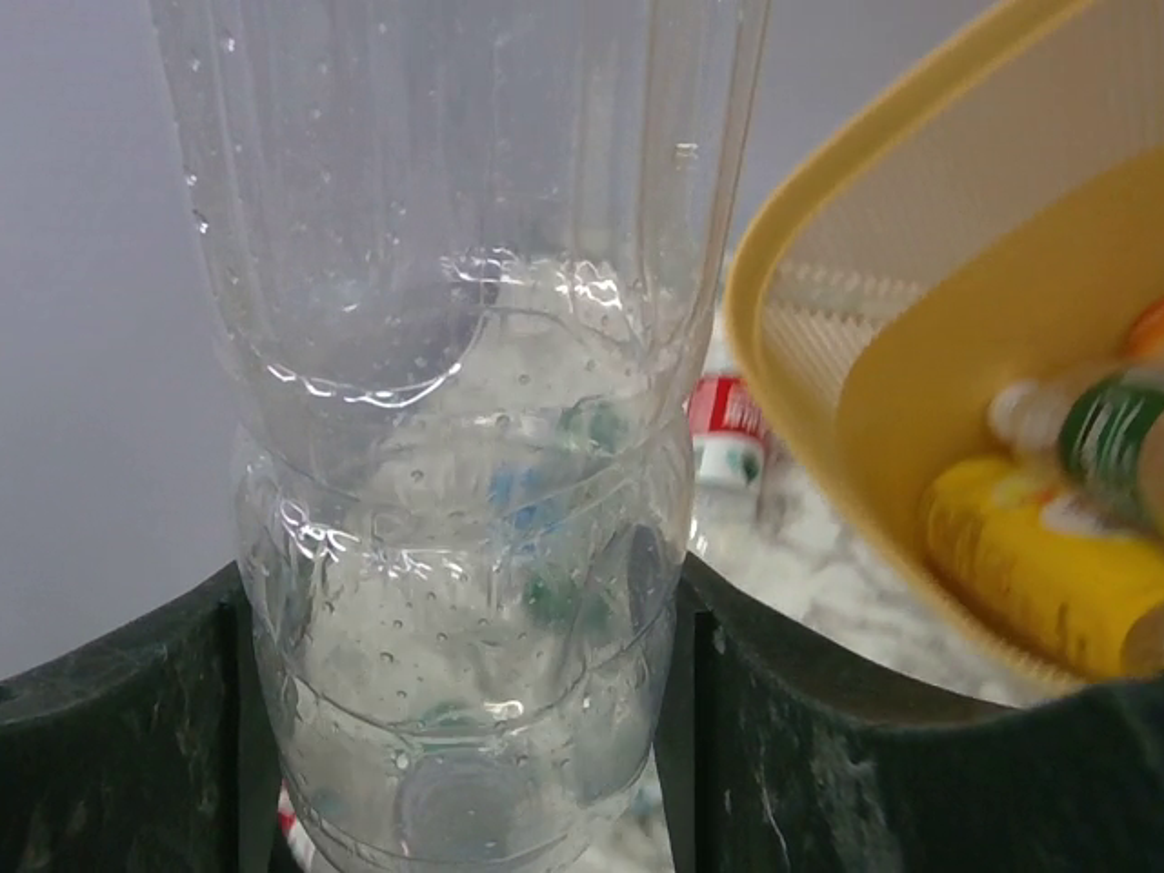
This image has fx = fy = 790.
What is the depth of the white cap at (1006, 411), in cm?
39.5
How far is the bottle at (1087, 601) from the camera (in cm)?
29.7
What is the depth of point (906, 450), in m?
0.392
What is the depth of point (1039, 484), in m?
0.344
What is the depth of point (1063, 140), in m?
0.323
